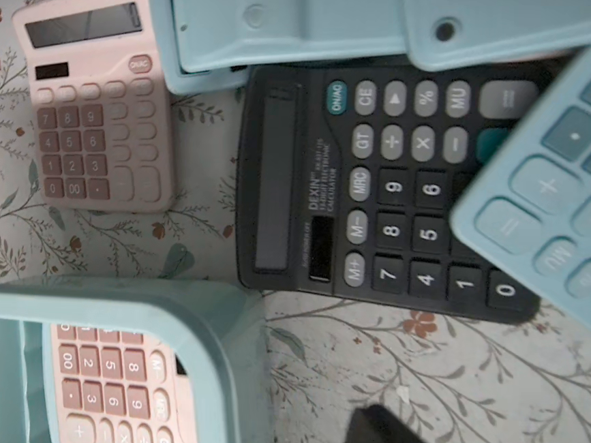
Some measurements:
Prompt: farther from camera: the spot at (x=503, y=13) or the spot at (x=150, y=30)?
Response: The spot at (x=150, y=30).

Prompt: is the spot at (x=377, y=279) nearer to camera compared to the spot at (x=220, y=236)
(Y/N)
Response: Y.

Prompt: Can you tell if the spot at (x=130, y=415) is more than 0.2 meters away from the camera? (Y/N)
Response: Y.

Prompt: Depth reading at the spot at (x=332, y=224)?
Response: 0.272 meters.

